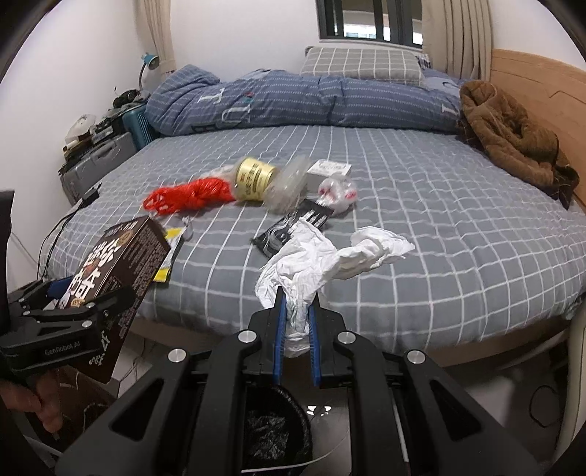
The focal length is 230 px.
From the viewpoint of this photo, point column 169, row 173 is 59 cm away.
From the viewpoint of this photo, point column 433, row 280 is 25 cm away.
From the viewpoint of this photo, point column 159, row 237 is 18 cm away.
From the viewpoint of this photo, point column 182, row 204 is 38 cm away.
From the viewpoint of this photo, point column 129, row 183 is 58 cm away.
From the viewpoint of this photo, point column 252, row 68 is 108 cm away.
